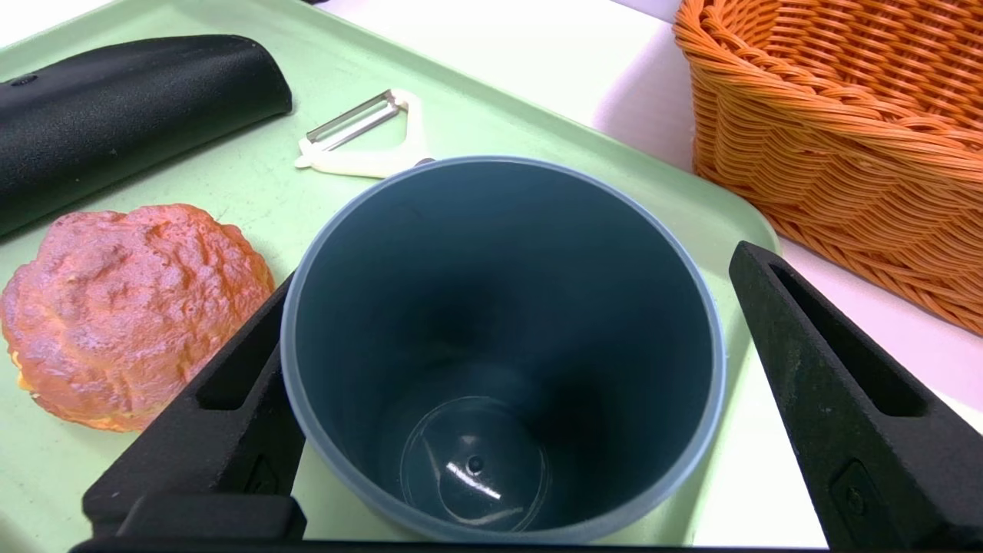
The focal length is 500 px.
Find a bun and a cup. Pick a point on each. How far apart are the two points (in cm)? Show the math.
Bun: pixel (131, 308), depth ≈ 13.0 cm
Cup: pixel (499, 346), depth ≈ 15.3 cm
Offset in the image plane ≈ 9.8 cm
Depth offset = 15.3 - 13.0 = 2.3 cm
Straight-line distance = √(offset in the image plane² + depth offset²) = √(9.8² + 2.3²) = 10.1 cm
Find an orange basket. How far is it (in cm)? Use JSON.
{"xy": [844, 116], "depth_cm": 16.0}
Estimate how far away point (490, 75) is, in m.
0.300
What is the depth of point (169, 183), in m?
0.225
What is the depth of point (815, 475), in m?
0.083
